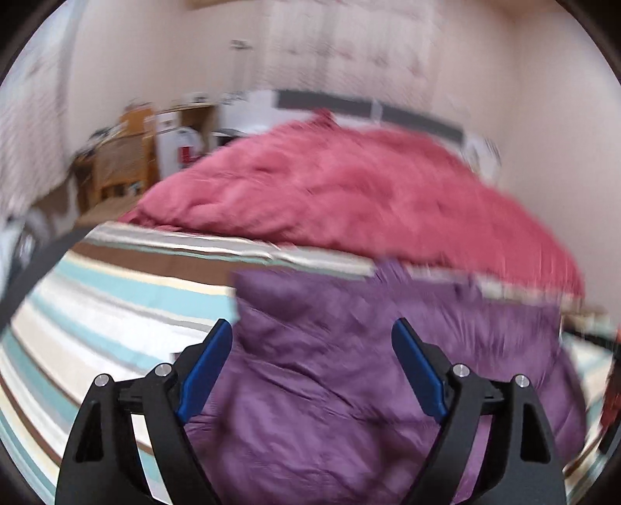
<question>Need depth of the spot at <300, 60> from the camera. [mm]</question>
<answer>1609</answer>
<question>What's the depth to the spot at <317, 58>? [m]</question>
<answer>1.583</answer>
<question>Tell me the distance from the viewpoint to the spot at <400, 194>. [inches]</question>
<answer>24.9</answer>
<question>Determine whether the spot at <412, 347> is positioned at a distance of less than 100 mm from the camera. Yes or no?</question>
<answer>yes</answer>
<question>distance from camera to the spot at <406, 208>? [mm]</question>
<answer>583</answer>
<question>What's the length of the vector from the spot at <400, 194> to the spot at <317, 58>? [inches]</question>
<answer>75.4</answer>
